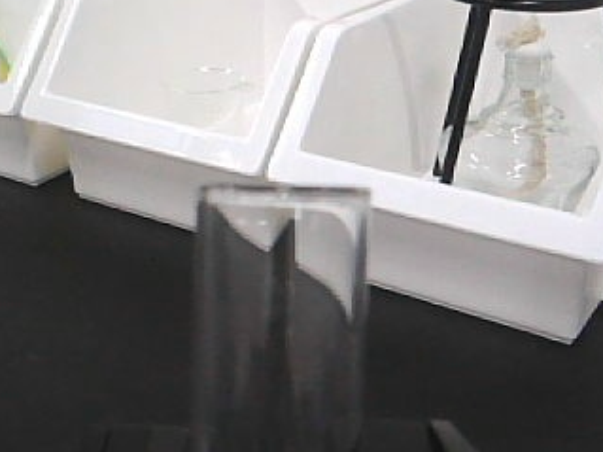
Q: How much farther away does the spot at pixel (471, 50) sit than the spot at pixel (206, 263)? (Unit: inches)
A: 13.1 in
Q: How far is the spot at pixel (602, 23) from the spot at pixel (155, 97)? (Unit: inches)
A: 10.2 in
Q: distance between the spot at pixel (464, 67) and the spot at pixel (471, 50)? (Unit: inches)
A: 0.3 in
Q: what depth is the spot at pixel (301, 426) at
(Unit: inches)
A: 3.8 in
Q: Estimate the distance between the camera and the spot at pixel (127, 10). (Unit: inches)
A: 21.1 in
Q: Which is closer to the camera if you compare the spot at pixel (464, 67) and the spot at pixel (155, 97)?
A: the spot at pixel (464, 67)
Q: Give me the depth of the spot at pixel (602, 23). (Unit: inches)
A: 17.7 in
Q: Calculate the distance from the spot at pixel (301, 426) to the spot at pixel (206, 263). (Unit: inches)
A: 0.8 in
